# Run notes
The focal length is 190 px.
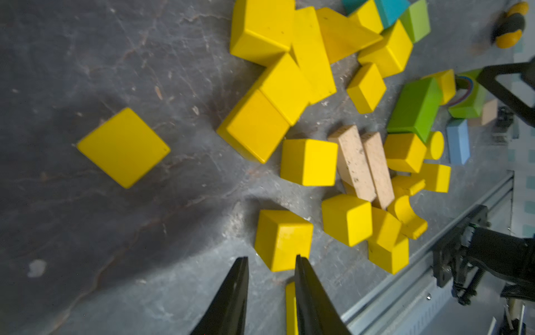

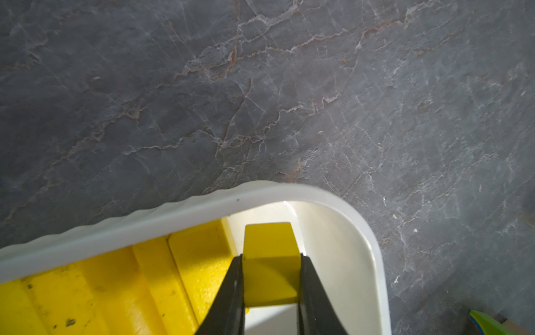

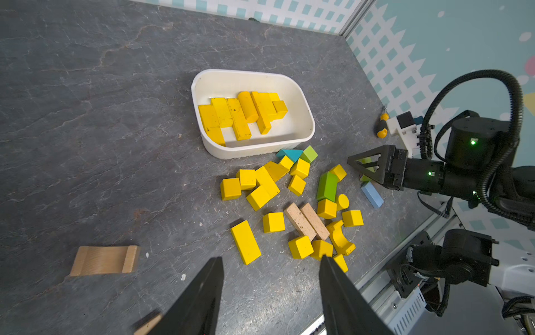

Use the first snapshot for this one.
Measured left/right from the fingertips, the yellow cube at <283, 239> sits 0.9 cm to the right.
